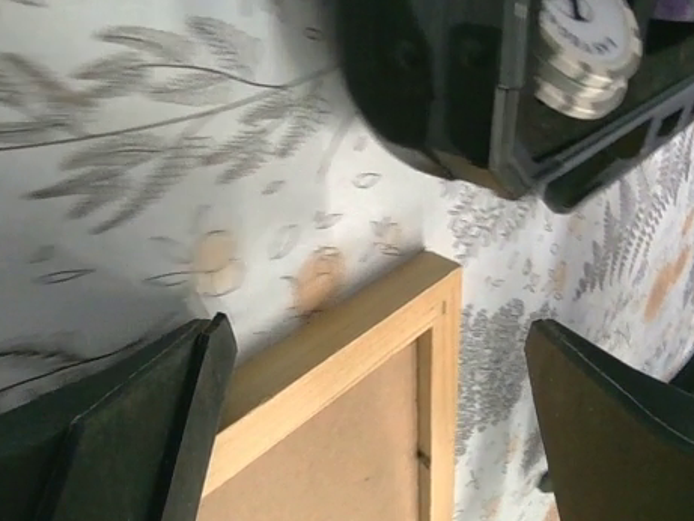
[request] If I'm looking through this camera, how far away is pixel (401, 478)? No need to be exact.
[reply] 25 cm
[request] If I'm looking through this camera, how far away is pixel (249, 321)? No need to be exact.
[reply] 16 cm
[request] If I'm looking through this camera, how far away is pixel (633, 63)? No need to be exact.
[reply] 14 cm
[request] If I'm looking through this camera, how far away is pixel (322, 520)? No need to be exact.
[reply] 21 cm
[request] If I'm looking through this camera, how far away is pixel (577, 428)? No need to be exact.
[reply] 11 cm
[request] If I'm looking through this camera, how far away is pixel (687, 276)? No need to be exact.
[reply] 51 cm
